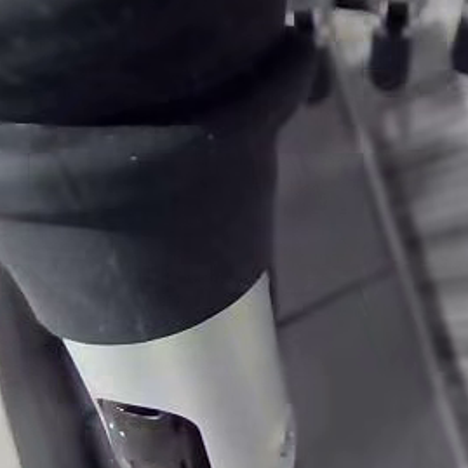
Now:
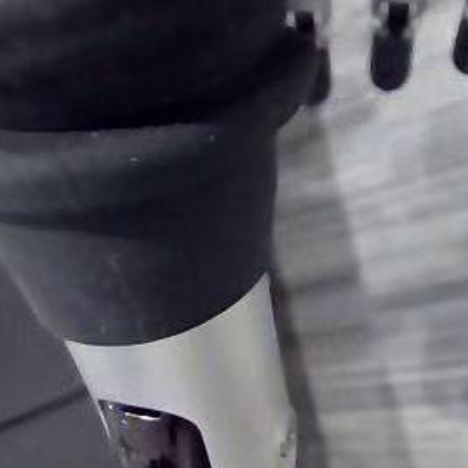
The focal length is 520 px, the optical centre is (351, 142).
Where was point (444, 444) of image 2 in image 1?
out of view
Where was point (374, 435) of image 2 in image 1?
out of view
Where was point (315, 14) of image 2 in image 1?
on the gripper
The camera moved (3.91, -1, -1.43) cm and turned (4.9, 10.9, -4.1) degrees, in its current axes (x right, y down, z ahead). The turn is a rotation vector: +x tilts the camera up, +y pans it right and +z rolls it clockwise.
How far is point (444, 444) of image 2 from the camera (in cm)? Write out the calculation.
In image 1: out of view, so can't triangulate
Depth by eye ~ 68.4 cm
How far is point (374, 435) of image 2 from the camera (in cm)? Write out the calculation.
In image 1: out of view, so can't triangulate
Depth by eye ~ 73.6 cm
